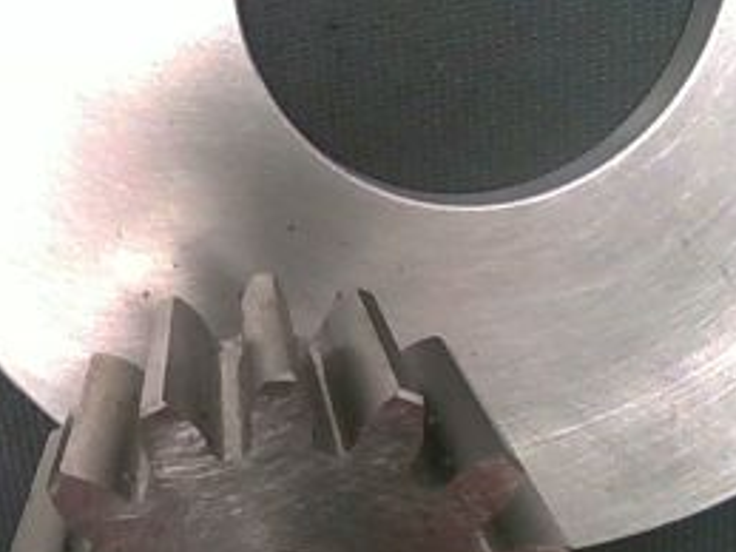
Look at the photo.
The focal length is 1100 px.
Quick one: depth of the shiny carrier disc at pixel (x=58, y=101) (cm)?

11.6 centimeters.

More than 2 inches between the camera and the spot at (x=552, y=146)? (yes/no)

Yes.

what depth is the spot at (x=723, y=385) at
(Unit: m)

0.133 meters.

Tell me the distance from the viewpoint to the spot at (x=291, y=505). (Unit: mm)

74 millimeters.

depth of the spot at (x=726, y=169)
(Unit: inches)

5.0 inches.

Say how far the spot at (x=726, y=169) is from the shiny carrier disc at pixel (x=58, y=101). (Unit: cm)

7.3 centimeters.

